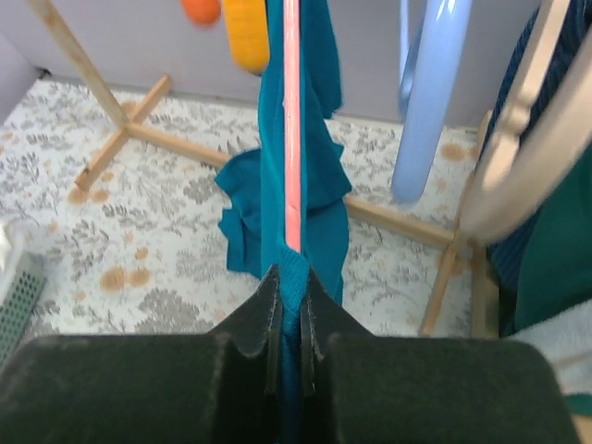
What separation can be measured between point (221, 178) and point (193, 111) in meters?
0.199

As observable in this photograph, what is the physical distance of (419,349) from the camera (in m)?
0.034

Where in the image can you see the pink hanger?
(292, 139)

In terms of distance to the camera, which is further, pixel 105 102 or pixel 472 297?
pixel 105 102

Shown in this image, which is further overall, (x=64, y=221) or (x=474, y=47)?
(x=64, y=221)

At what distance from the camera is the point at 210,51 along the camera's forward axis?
630 millimetres

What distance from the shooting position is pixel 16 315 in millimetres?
488

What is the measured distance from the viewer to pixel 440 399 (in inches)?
1.21

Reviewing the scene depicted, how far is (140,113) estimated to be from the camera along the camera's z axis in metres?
0.671

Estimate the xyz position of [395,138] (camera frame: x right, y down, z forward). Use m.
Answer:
(0.172, -0.152, 0.630)

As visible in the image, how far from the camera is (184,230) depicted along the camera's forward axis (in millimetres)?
574

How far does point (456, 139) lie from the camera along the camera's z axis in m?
0.620

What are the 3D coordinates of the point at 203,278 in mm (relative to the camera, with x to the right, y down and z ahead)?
(-136, 78, 536)

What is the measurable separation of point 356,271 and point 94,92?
0.501m

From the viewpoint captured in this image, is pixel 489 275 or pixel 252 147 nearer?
pixel 489 275

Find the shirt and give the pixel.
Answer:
(324, 180)

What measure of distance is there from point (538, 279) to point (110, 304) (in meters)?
0.529

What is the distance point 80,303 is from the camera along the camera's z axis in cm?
53.1

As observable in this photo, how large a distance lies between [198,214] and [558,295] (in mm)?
480
